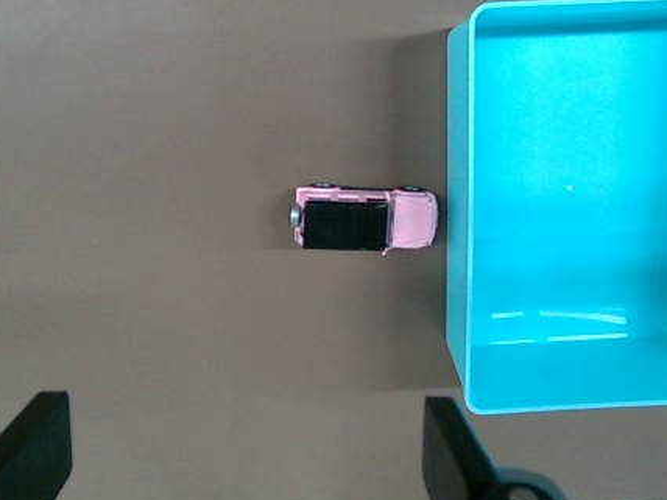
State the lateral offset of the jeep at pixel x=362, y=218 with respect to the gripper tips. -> 2.7 inches right
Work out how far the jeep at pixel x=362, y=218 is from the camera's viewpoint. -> 19.0 inches
